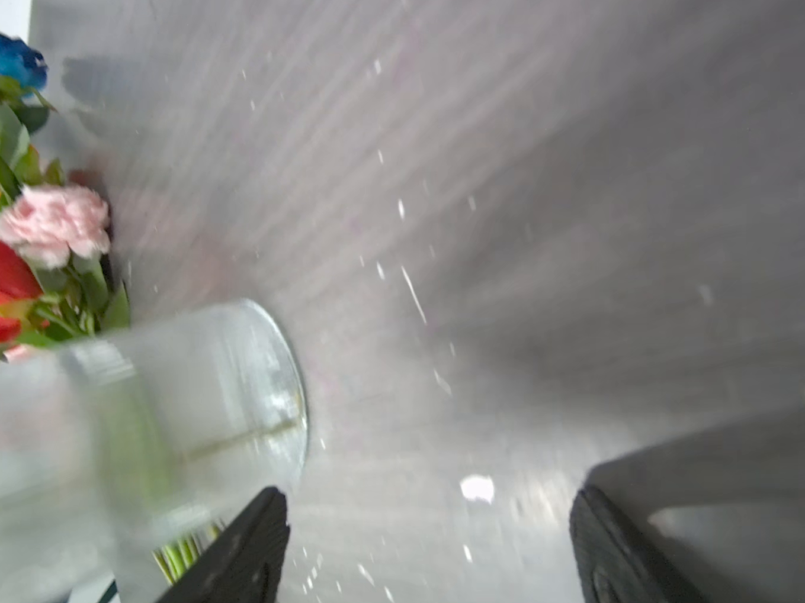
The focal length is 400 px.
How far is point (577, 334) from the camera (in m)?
0.092
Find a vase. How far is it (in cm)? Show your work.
Location: (73, 430)
Endpoints: (54, 350), (114, 572)
Apparent span = √((114 - 54)² + (572 - 350)²) = 230 px
Actual span ≈ 7.4 cm
Depth = focal length × actual span / apparent span = 400 × 7.4 / 230 = 12.9 cm
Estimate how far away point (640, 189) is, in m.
0.080
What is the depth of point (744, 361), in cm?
7.2
